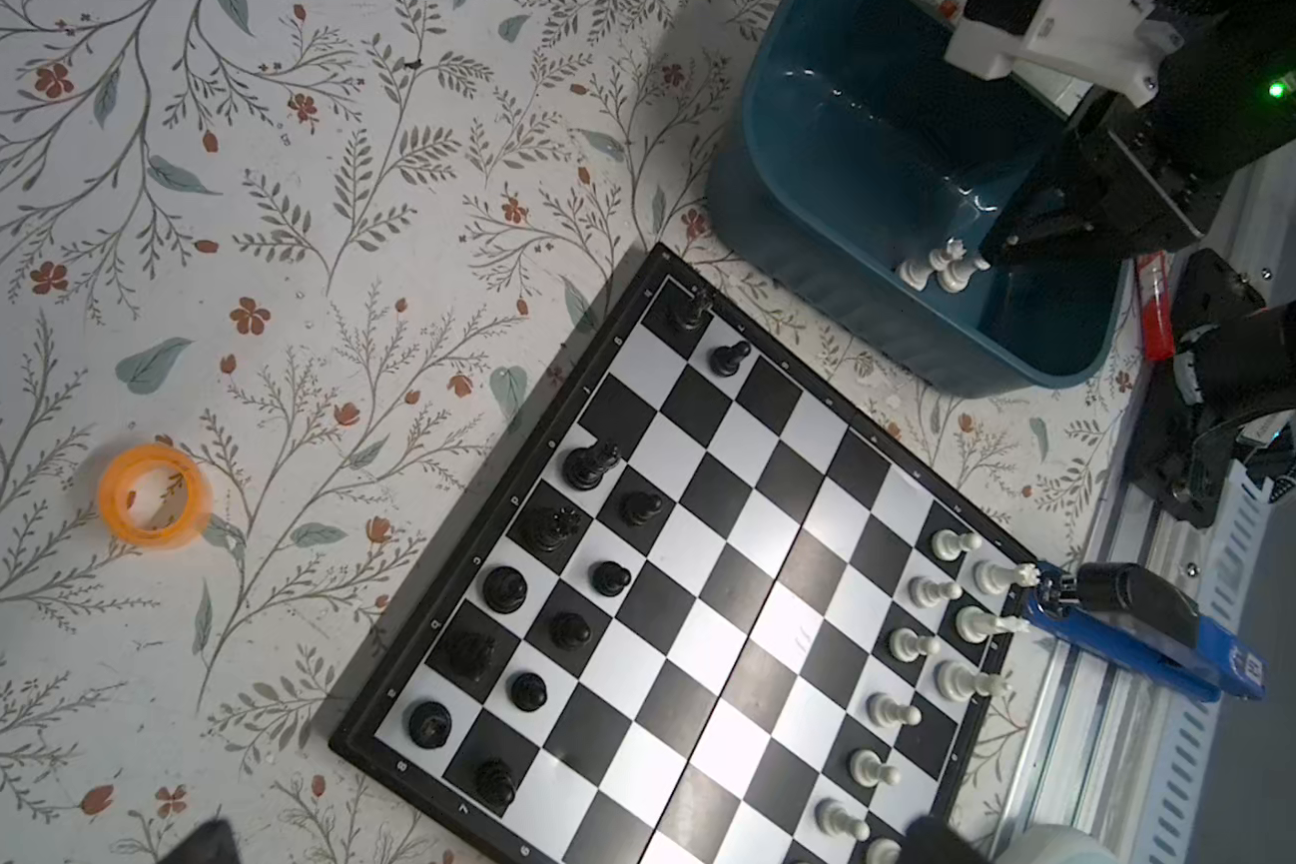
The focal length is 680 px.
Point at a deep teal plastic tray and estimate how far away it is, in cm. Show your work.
Location: (876, 154)
Opposite edges: (843, 322), (1011, 79)
Size in pixels = √((1011 - 843)² + (322 - 79)²) = 295 px
Actual size ≈ 17.1 cm
Depth = focal length · actual size / size in pixels = 680 · 17.1 / 295 = 39.4 cm
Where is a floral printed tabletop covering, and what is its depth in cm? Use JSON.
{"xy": [90, 162], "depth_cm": 30.5}
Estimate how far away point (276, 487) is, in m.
0.302
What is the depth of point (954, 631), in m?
0.369
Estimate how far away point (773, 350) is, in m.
0.370
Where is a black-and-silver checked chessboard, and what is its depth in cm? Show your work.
Location: (689, 740)
Opposite edges: (493, 495), (950, 804)
Size in pixels = √((950 - 493)² + (804 - 495)²) = 552 px
Actual size ≈ 27.8 cm
Depth = focal length · actual size / size in pixels = 680 · 27.8 / 552 = 34.2 cm
